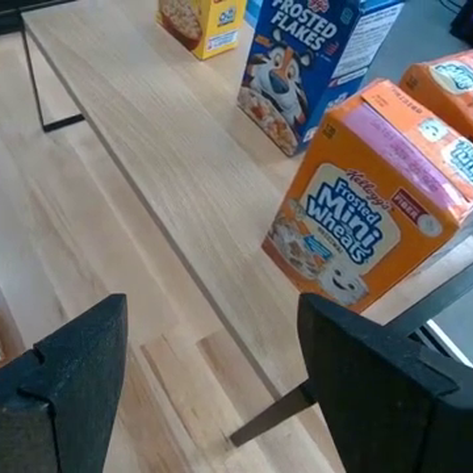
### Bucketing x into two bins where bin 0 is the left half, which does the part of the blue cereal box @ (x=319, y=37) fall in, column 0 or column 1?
column 1

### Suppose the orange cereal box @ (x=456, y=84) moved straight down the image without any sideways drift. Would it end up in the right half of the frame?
yes

